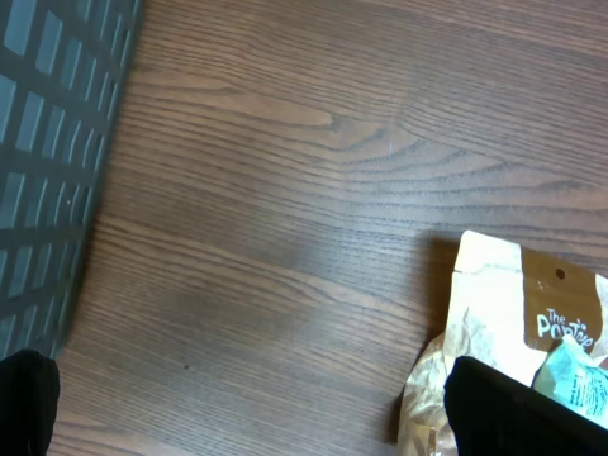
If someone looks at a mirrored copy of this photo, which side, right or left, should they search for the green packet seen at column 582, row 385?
left
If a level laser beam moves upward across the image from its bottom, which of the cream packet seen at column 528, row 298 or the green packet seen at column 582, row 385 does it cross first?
the green packet
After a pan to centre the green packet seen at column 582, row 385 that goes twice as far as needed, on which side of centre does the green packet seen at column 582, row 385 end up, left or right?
left
